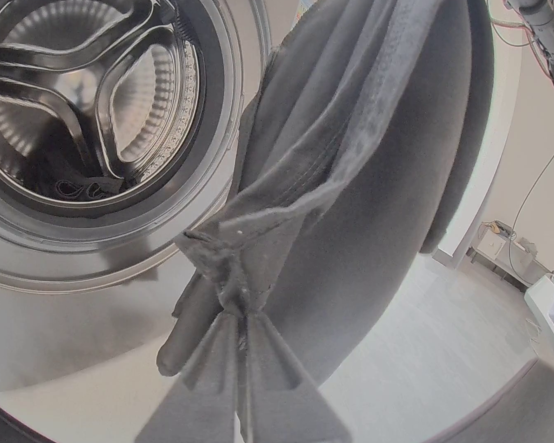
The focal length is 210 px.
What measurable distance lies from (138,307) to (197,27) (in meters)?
0.41

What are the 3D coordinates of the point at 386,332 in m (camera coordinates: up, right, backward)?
(-0.356, 0.358, -0.630)

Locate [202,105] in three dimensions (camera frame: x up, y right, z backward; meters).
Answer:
(0.165, -0.102, -0.265)

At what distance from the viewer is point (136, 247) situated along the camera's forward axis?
245 mm

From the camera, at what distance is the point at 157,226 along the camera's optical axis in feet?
0.84

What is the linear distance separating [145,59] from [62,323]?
0.52 metres

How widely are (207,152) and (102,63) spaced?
0.30 metres

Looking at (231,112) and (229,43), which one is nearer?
(229,43)

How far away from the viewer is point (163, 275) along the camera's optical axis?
30.4cm

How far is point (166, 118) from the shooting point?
1.500 feet

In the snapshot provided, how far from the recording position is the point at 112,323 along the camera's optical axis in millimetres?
253

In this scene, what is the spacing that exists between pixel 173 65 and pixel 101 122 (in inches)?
8.91

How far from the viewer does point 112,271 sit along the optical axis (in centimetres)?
22.5

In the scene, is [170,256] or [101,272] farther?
[170,256]

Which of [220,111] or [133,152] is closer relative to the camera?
[220,111]

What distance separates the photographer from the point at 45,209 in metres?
0.16

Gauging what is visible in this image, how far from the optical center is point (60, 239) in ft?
0.50

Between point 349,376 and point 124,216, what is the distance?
559 millimetres

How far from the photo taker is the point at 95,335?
0.23 m

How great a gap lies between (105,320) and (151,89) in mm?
497

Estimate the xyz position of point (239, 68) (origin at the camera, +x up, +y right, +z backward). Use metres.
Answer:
(0.196, -0.042, -0.230)
